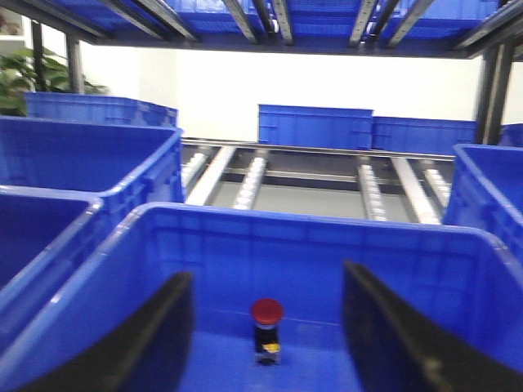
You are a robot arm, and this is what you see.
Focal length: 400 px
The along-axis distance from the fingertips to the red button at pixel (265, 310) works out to 28 centimetres.
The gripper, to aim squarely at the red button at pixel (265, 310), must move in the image down.
